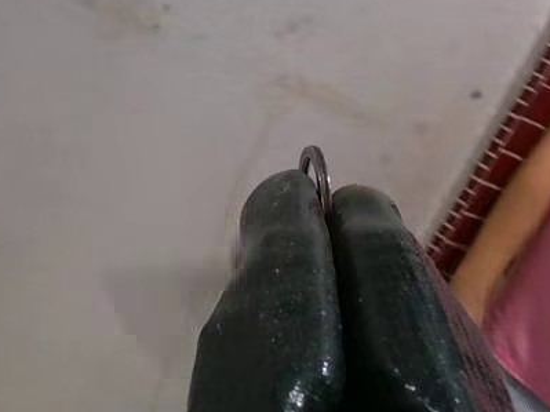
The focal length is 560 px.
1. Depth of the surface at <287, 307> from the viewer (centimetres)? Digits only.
6.2
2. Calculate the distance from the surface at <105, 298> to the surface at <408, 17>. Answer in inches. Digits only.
22.0
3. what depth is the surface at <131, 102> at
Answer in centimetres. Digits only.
68.3
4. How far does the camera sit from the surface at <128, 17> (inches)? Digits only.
25.4
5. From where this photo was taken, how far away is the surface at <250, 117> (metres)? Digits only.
0.719
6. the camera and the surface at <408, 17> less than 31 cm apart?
no
